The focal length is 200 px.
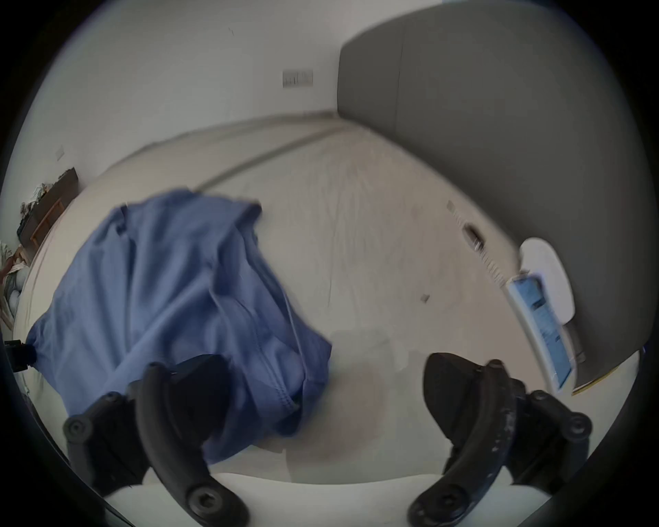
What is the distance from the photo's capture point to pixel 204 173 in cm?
33.9

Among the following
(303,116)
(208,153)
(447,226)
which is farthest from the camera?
(303,116)

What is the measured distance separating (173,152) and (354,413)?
0.932 meters

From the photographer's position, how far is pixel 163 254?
0.206 metres

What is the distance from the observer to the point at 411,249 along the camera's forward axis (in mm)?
219

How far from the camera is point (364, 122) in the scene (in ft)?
2.200

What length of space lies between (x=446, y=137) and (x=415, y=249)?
30.7 centimetres

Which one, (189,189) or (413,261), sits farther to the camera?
(189,189)

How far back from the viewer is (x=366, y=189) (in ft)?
0.972

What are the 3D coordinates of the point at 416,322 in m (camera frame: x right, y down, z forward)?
(0.081, 0.055, 0.166)

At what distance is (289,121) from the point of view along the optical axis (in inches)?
28.50

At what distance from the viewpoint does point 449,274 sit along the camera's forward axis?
0.666ft

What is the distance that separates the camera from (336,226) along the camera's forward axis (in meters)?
0.233

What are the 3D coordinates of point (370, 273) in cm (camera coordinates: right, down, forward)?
(4.1, 1.0, 19.5)

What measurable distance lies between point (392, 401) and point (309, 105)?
4.550 ft

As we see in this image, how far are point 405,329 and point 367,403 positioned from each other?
0.073m

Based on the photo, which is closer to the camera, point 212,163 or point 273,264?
point 273,264

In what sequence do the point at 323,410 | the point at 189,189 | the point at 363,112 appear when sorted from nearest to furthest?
the point at 323,410 < the point at 189,189 < the point at 363,112

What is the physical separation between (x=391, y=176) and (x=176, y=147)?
0.886 meters

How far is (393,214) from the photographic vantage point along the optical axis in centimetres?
25.8

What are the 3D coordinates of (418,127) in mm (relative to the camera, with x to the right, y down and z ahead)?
(224, -345, 382)

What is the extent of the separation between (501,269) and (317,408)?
30.7 centimetres

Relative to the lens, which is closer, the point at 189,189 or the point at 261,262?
the point at 261,262
